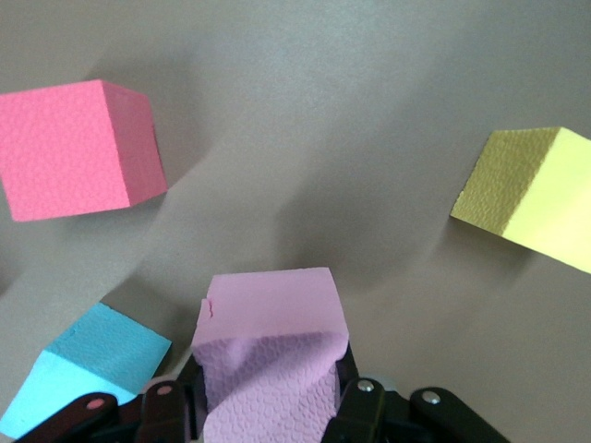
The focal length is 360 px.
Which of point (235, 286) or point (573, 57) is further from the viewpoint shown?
point (573, 57)

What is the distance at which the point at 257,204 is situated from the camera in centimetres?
23.6

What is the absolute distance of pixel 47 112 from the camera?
0.542 ft

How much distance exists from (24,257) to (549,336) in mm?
376

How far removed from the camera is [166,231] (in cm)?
23.9

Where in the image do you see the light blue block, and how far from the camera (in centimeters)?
[91,364], 20.1 centimeters

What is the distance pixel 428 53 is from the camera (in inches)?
8.59

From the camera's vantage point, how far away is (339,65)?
219 mm

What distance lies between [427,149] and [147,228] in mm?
191

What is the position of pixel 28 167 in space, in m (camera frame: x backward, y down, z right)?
(-0.170, -0.027, -0.130)

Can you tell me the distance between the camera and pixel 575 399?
0.27 meters

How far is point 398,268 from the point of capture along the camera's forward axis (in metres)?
0.25

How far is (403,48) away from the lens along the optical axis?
0.22 metres

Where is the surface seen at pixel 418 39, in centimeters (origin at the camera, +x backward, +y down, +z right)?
(-21.6, -11.2, 7.4)

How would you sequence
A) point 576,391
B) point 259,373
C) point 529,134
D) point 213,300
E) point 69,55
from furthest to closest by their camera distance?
point 576,391, point 69,55, point 529,134, point 213,300, point 259,373

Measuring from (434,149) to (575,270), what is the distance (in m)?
0.14

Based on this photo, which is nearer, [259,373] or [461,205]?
[259,373]

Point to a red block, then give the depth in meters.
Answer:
(78, 147), 0.169 meters

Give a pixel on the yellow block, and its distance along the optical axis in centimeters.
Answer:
[536,195], 17.8 centimeters
